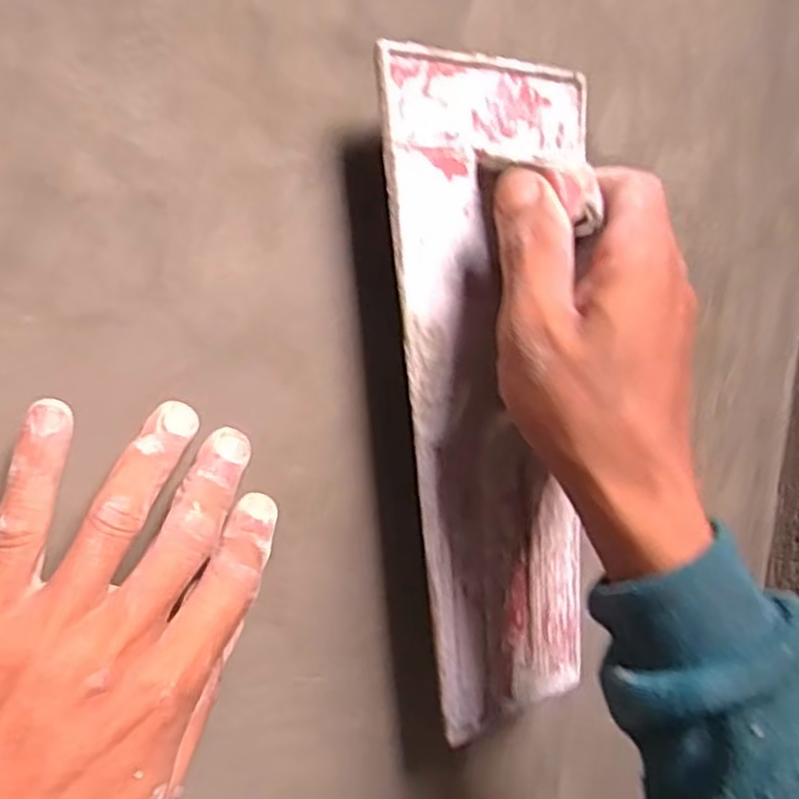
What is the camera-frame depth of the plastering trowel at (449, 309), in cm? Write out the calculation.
Edge pixels: (479, 55), (544, 701)
Actual size parallel to the image plane: about 27.8 cm
Apparent size = sqrt((544 - 479)^2 + (701 - 55)^2) = 649 px
Focal length: about 750 px
Distance from the camera = focal length * actual size / apparent size = 750 * 27.8 / 649 = 32.1 cm
